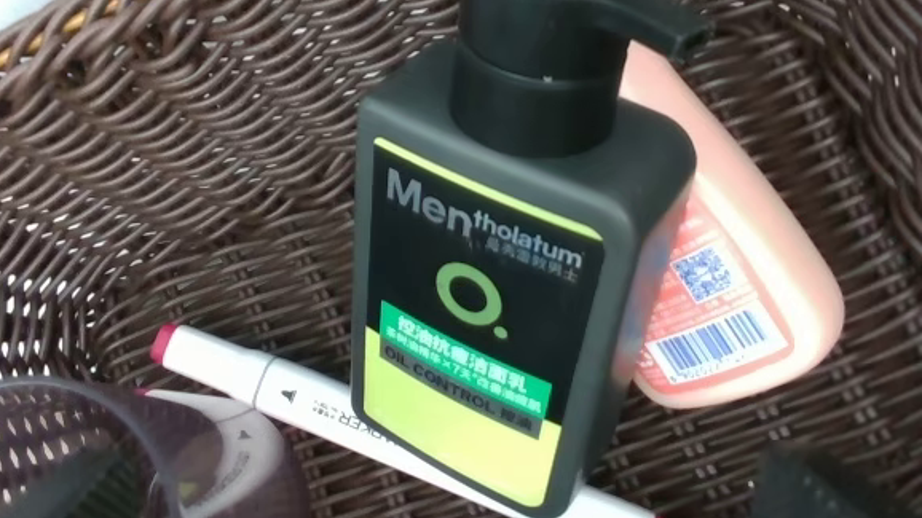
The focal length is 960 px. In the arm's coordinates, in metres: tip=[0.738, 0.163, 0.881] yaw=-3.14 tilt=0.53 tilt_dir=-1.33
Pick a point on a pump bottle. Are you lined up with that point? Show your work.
Pump bottle: pixel (498, 282)
Going straight down, the gripper lands at: (493, 420)
Error right in the image ≈ 0.003 m
Error up in the image ≈ 0.029 m
Image right, in the arm's axes = (cos(yaw), sin(yaw)) = (cos(-3.14), sin(-3.14)) = (-1.000, -0.002)
Image up, in the arm's axes = (-sin(yaw), cos(yaw)) = (0.002, -1.000)
Move = error right × image right + error up × image up = 0.003 × (-1.000, -0.002) + 0.029 × (0.002, -1.000) = (-0.003, -0.029) m
Goal = tip + move = (0.738, 0.163) + (-0.003, -0.029) = (0.735, 0.134) m
Distance to move = √((-0.003)² + (-0.029)²) = 0.029 m
Lined up (within 0.02 m)? 0.029 ≥ 0.02, so no
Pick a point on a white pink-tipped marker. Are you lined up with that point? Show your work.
White pink-tipped marker: pixel (300, 396)
Going straight down, the gripper lands at: (493, 420)
Error right in the image ≈ -0.056 m
Error up in the image ≈ 0.003 m
Image right, in the arm's axes = (cos(yaw), sin(yaw)) = (cos(-3.14), sin(-3.14)) = (-1.000, -0.002)
Image up, in the arm's axes = (-sin(yaw), cos(yaw)) = (0.002, -1.000)
Move = error right × image right + error up × image up = -0.056 × (-1.000, -0.002) + 0.003 × (0.002, -1.000) = (0.056, -0.003) m
Goal = tip + move = (0.738, 0.163) + (0.056, -0.003) = (0.794, 0.160) m
Distance to move = √(0.056² + (-0.003)²) = 0.056 m
Lined up (within 0.02 m)? 0.056 ≥ 0.02, so no
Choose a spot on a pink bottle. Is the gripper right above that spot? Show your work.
Pink bottle: pixel (723, 282)
Going straight down, the gripper lands at: (493, 420)
Error right in the image ≈ 0.052 m
Error up in the image ≈ 0.030 m
Image right, in the arm's axes = (cos(yaw), sin(yaw)) = (cos(-3.14), sin(-3.14)) = (-1.000, -0.002)
Image up, in the arm's axes = (-sin(yaw), cos(yaw)) = (0.002, -1.000)
Move = error right × image right + error up × image up = 0.052 × (-1.000, -0.002) + 0.030 × (0.002, -1.000) = (-0.052, -0.030) m
Goal = tip + move = (0.738, 0.163) + (-0.052, -0.030) = (0.686, 0.133) m
Distance to move = √((-0.052)² + (-0.030)²) = 0.060 m
Lined up (within 0.02 m)? 0.060 ≥ 0.02, so no
